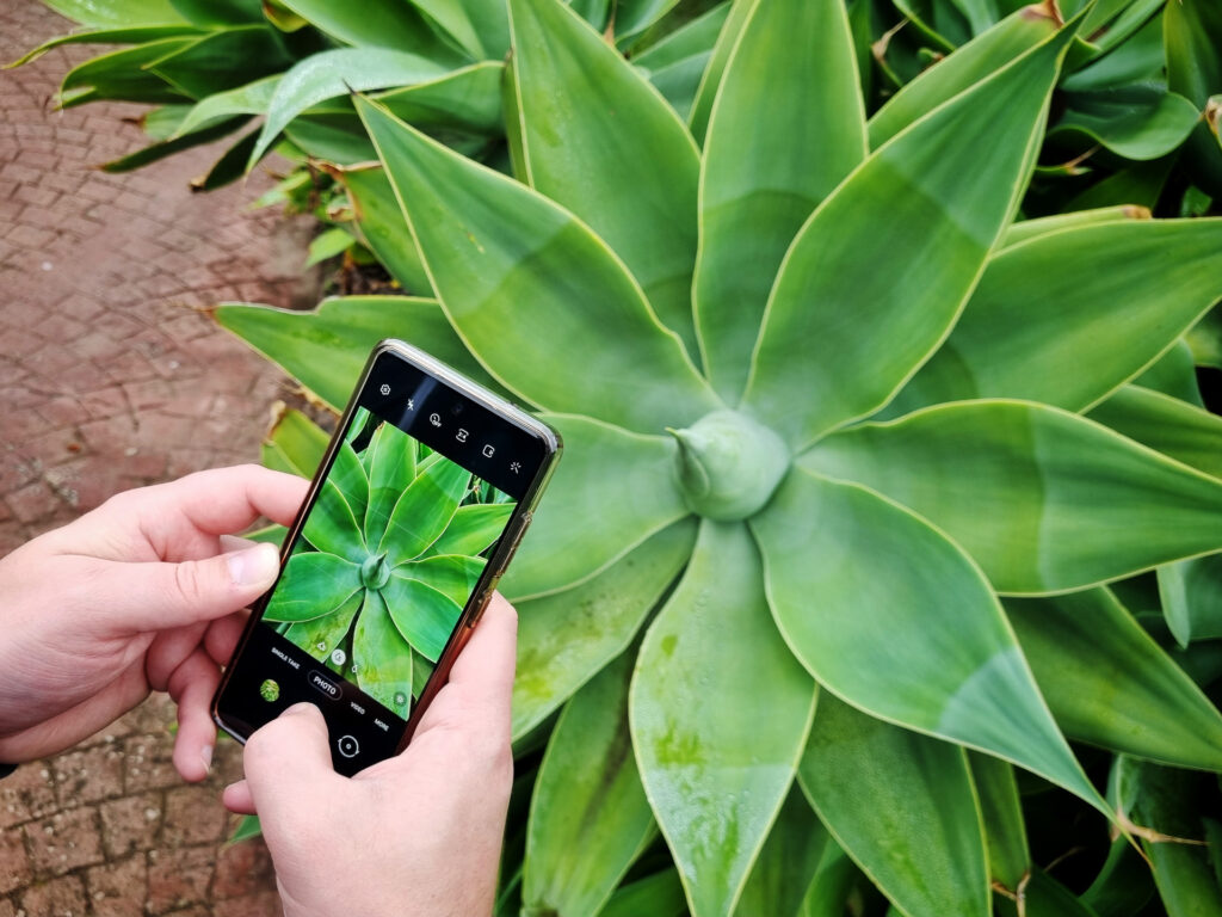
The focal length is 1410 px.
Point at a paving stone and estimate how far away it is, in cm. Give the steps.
Pixel: (63, 842)
Opposite edges: (30, 856), (97, 828)
Span in pixels = sqrt((97 - 30)**2 + (856 - 828)**2) = 73 px
Physical span ~ 10.0 cm
Distance = focal length * physical span / span in pixels = 1410 * 10.0 / 73 = 193.2 cm
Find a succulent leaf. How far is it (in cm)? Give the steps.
Pixel: (899, 254)
Opposite edges: (770, 423), (1067, 28)
Span in pixels = sqrt((1067 - 770)**2 + (423 - 28)**2) = 494 px
Physical span ~ 38.0 cm
Distance = focal length * physical span / span in pixels = 1410 * 38.0 / 494 = 108.5 cm
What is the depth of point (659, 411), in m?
1.234
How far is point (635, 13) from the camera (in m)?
1.402
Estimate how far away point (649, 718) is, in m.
1.101
